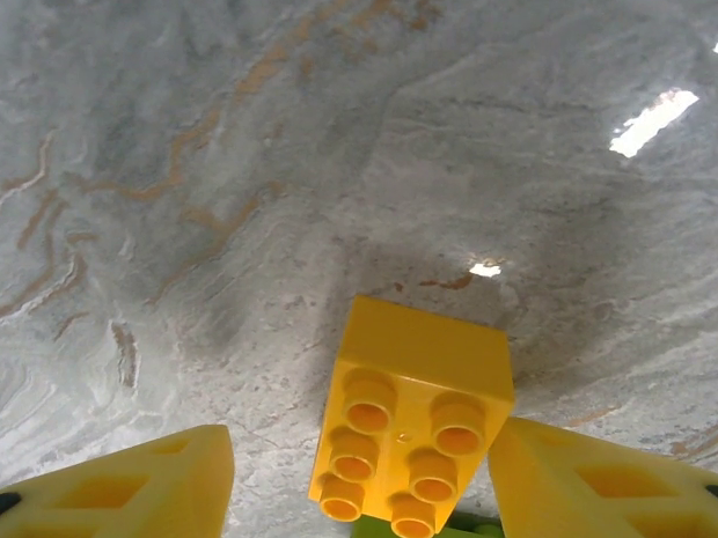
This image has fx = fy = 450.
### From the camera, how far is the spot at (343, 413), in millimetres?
~80 mm

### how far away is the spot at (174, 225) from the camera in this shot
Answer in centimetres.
~9.2 cm

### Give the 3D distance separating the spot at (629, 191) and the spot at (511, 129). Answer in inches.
~0.9 in

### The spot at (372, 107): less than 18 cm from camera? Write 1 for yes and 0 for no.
1

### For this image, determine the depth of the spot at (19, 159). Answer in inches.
~3.5 in

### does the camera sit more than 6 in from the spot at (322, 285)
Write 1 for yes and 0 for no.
0

